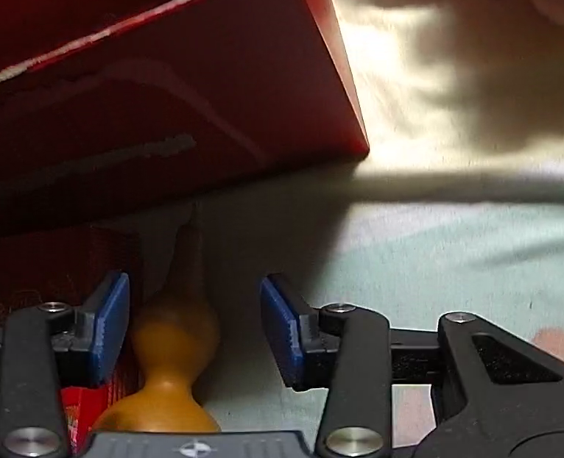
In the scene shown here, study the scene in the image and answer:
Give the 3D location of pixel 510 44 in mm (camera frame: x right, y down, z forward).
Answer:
(121, -90, 256)

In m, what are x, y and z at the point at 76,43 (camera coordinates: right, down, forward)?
(-0.068, -0.061, 0.165)

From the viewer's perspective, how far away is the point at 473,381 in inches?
2.91

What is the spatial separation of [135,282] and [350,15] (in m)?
0.19

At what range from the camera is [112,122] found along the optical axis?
20.8 centimetres

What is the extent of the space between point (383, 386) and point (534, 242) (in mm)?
179

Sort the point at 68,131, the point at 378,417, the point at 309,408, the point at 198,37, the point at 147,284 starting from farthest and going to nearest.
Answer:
the point at 147,284 → the point at 309,408 → the point at 68,131 → the point at 198,37 → the point at 378,417

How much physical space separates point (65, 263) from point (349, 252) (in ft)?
0.44

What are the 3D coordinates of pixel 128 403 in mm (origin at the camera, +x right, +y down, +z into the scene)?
(-62, 75, 218)

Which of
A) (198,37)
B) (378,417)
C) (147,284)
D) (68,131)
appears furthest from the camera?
(147,284)

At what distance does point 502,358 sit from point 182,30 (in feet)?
0.45

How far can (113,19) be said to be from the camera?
350 millimetres

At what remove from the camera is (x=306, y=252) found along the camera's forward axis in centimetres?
26.0

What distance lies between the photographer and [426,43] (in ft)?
0.89

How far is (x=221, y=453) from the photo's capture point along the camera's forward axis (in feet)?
0.19

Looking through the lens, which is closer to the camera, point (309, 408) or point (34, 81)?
point (34, 81)

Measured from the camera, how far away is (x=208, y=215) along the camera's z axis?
11.02 inches

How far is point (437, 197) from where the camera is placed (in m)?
0.25

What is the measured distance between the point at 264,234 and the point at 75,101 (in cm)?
11.5

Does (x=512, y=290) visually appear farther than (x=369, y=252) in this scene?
No

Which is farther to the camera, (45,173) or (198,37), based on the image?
(45,173)

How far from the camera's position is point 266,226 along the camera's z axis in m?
0.27

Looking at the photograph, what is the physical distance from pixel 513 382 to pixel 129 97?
0.17m
